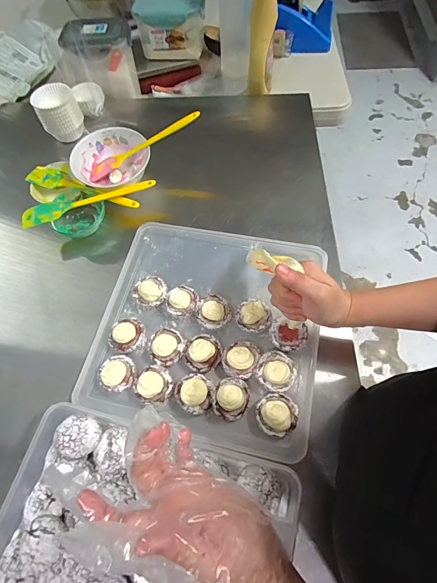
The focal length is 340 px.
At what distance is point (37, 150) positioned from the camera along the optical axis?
64.4 cm

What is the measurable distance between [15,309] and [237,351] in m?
0.334

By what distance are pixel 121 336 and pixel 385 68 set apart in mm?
2215

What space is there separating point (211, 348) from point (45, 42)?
0.812 metres

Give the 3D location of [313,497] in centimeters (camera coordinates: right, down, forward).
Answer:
(10.6, 23.2, 38.4)

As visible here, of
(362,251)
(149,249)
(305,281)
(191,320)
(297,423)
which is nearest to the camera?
(305,281)

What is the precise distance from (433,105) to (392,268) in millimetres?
1041

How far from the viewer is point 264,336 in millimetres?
459

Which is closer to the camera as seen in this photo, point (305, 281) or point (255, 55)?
point (305, 281)

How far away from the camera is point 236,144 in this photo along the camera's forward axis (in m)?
0.680

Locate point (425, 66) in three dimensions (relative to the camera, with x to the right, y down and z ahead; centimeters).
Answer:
(113.3, -123.2, 186.6)

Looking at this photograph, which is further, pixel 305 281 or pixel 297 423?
pixel 297 423

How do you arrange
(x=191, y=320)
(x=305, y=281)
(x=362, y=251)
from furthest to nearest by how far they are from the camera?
(x=362, y=251), (x=191, y=320), (x=305, y=281)

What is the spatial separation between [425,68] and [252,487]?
91.67 inches

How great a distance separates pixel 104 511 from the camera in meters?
0.237

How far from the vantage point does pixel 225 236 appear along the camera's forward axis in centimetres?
52.9

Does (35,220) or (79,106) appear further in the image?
(79,106)

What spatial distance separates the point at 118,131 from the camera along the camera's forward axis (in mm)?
587

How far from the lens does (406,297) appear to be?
360 millimetres

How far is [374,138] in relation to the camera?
1.689 meters

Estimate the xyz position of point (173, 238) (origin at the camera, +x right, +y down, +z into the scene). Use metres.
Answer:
(-0.071, -0.085, 0.541)

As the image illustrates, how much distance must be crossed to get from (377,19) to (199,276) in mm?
2569

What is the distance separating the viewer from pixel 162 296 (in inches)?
19.06
